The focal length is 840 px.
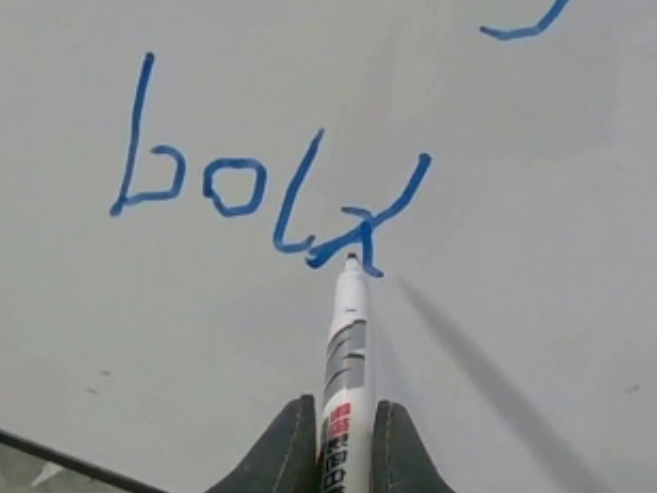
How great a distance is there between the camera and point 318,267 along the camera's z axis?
0.779ft

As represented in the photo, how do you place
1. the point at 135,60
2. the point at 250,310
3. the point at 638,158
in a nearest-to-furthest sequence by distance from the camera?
the point at 638,158
the point at 135,60
the point at 250,310

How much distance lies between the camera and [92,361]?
10.68 inches

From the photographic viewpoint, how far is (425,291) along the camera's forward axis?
23.2 cm

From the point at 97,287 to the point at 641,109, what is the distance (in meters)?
0.162

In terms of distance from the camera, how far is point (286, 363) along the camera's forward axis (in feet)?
0.833

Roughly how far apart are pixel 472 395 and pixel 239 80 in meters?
0.110

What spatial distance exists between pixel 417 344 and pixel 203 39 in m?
0.100

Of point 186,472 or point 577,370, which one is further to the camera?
point 186,472

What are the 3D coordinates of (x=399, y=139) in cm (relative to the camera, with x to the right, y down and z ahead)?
(1.8, -2.7, 21.6)

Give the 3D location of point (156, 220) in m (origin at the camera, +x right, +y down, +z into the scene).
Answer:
(-0.049, -0.007, 0.244)

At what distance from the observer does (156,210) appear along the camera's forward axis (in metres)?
0.242

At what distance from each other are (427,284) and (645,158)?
0.066m

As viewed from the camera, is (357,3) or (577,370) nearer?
(357,3)

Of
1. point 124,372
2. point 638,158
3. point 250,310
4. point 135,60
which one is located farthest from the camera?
point 124,372

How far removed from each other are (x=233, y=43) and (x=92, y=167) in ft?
0.186

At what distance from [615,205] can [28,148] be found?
16.1 cm

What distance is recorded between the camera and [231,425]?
0.269 m

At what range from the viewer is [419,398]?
24.7 centimetres

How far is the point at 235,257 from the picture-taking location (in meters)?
0.243

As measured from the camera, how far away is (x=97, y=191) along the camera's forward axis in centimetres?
24.4

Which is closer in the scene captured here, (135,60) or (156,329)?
(135,60)

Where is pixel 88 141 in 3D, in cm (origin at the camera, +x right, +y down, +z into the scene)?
(-6.6, -2.8, 23.8)
